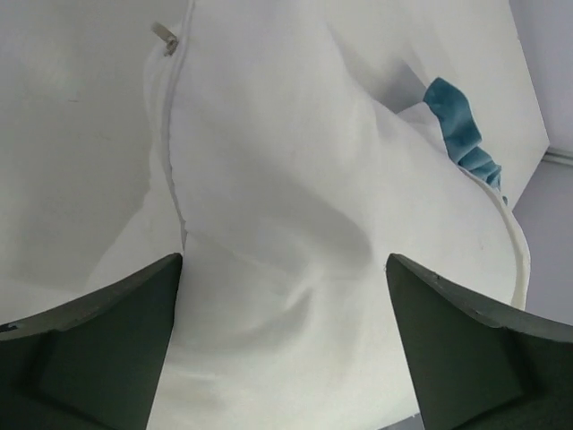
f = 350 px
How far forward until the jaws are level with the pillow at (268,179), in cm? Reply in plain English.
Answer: To be level with the pillow at (268,179), the gripper must still advance 3.6 centimetres.
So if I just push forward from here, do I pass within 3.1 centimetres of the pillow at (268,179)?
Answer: yep
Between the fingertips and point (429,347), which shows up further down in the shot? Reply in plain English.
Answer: Point (429,347) is further down in the shot.
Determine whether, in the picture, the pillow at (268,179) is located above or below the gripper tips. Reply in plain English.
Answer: The pillow at (268,179) appears above the gripper tips in the picture.
